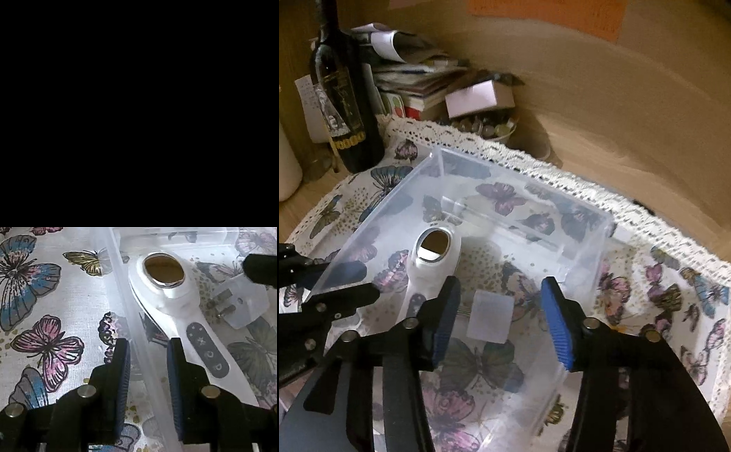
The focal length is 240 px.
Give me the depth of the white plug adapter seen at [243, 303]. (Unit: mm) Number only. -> 169
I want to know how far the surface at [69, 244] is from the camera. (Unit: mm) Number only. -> 202
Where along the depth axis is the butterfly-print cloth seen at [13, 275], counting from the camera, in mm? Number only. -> 179
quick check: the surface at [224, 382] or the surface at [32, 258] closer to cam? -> surface at [224, 382]
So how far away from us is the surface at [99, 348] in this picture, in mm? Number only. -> 167
